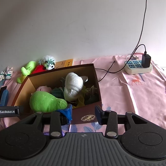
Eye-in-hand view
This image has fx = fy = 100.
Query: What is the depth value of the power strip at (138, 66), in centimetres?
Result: roughly 44.6 centimetres
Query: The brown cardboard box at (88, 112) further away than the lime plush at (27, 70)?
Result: nope
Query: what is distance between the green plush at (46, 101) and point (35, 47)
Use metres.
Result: roughly 0.490 metres
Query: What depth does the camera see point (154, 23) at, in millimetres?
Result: roughly 438 millimetres
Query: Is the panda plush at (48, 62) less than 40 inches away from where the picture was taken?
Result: yep
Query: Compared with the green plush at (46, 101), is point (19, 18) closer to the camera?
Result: nope
